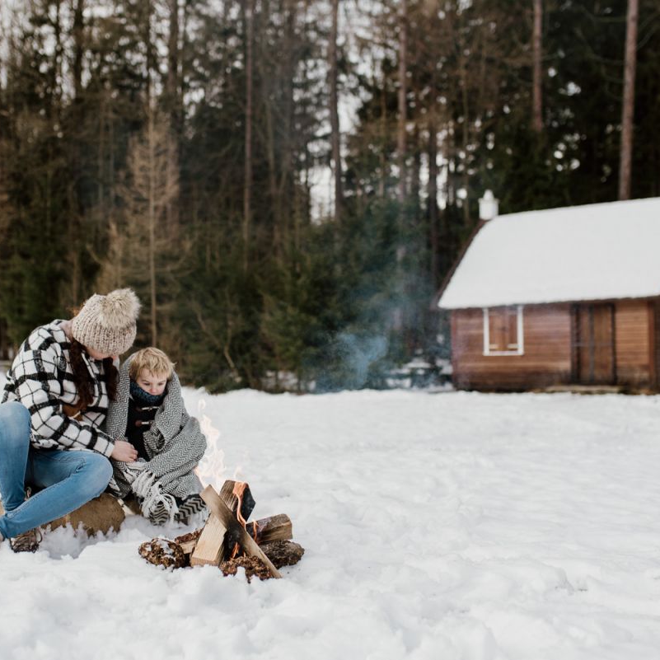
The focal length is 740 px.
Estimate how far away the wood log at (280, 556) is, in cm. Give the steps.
Opposite edges: (262, 550), (305, 550)
Real span: about 23.0 cm
Span in pixels = 305 - 262 = 43 px
Distance = focal length * real span / span in pixels = 740 * 23.0 / 43 = 395.8 cm
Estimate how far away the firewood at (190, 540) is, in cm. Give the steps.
Opposite edges: (199, 528), (187, 554)
Real span: about 15.3 cm
Span in pixels = sqrt((199 - 187)^2 + (554 - 528)^2) = 29 px
Distance = focal length * real span / span in pixels = 740 * 15.3 / 29 = 390.4 cm
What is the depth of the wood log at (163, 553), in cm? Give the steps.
Opposite edges: (139, 546), (189, 563)
Real span: about 27.4 cm
Span in pixels = sqrt((189 - 139)^2 + (563 - 546)^2) = 53 px
Distance = focal length * real span / span in pixels = 740 * 27.4 / 53 = 382.6 cm
